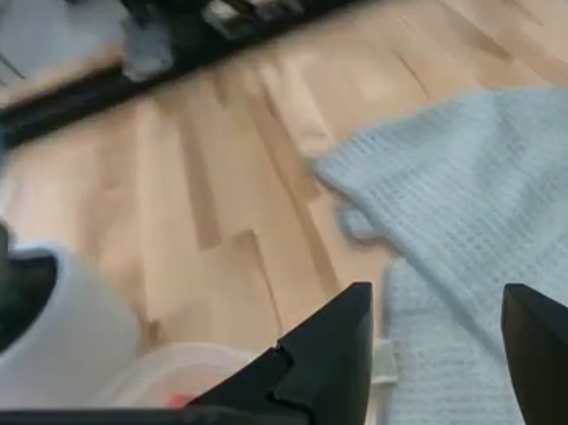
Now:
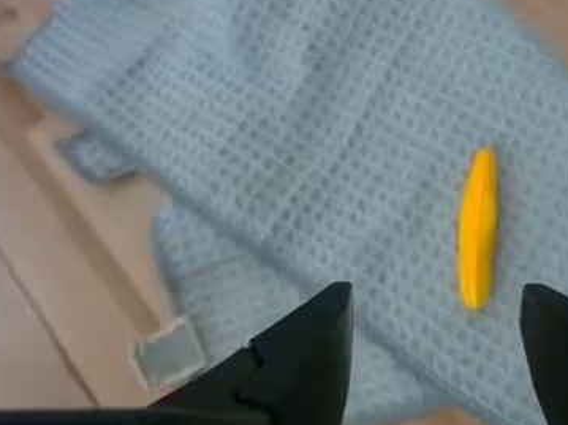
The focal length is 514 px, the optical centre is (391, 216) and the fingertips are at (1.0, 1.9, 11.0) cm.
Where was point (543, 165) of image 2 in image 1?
out of view
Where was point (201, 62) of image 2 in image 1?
[449, 183]
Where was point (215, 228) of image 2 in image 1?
[428, 283]
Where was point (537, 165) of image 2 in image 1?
out of view
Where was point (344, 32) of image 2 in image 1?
[554, 184]
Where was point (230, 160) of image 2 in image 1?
[456, 244]
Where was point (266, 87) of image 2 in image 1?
[492, 206]
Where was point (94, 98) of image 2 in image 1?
[367, 188]
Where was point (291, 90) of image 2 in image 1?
[509, 211]
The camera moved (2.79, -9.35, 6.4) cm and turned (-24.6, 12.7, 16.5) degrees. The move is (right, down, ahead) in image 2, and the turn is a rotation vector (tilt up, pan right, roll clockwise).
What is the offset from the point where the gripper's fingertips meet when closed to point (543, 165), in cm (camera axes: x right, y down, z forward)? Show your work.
In image 1: out of view, so can't triangulate
Depth by eye: about 21.9 cm
Right of the camera = (x - centre x) * depth / focal length = (543 - 391) * 21.9 / 514 = 6.5 cm
Down from the camera = (y - centre y) * depth / focal length = (165 - 216) * 21.9 / 514 = -2.2 cm
Offset = (right, down, depth) - fingertips = (6.5, -2.2, 21.9) - (1.0, 1.9, 11.0) = (5.5, -4.1, 10.9) cm
Between the fingers? no
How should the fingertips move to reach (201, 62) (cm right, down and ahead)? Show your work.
In image 1: (449, 183)
Lens distortion: small
Without the rotation = (449, 183) rotated by (24.6, -12.7, -16.5) degrees = (286, -59)
Parallax in y = -59 - 62 = -121 px
Pixels from centre = -59 - 216 = -275 px
Depth = (focal length * move down - pixels from centre * move ahead) / parallax = (514 * (-9.35) - (-275) * 6.4) / (-121) = (-4805.9 - (-1760)) / (-121) = -3045.9 / (-121) = 25.2 cm
Right of the camera = (x - centre x) * depth / focal length = (201 - 391) * 25.2 / 514 = -9.3 cm
Down from the camera = (y - centre y) * depth / focal length = (62 - 216) * 25.2 / 514 = -7.6 cm
Offset = (right, down, depth) - fingertips = (-9.3, -7.6, 25.2) - (1.0, 1.9, 11.0) = (-10.3, -9.5, 14.2) cm
Between the fingers? no
